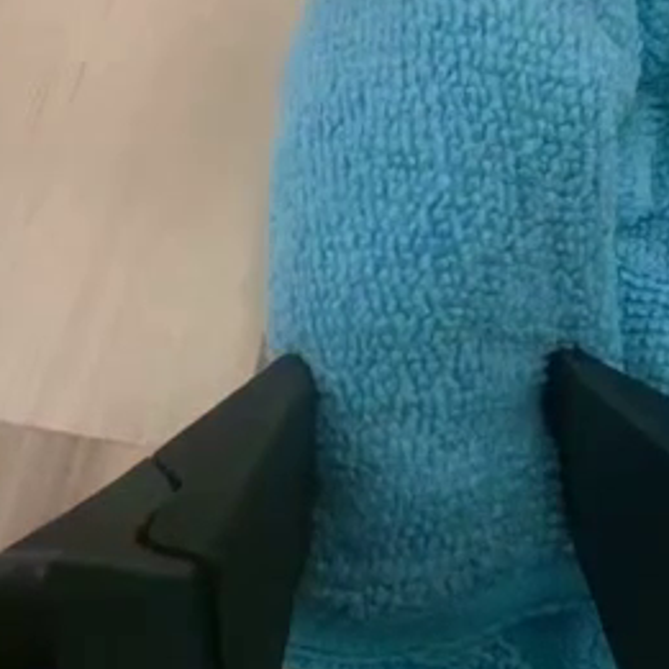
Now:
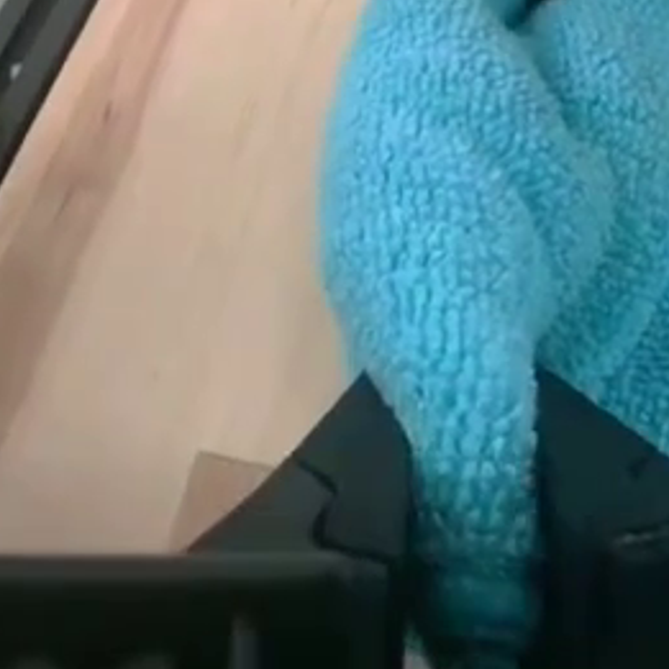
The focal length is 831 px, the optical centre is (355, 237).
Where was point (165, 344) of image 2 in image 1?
out of view
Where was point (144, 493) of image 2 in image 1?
out of view
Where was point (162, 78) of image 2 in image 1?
out of view
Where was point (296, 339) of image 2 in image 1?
[72, 312]
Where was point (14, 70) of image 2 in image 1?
out of view
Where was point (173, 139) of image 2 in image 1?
out of view
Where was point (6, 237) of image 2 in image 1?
out of view
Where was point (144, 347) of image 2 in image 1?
out of view
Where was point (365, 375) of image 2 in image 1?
on the gripper
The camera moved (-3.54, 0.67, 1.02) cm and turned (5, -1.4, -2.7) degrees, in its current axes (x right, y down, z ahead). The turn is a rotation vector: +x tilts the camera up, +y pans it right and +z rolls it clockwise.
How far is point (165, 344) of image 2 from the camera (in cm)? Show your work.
Match in image 1: out of view, so can't triangulate
Depth ≈ 13.0 cm
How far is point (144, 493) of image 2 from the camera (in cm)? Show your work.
Match in image 1: out of view, so can't triangulate
Depth ≈ 11.8 cm
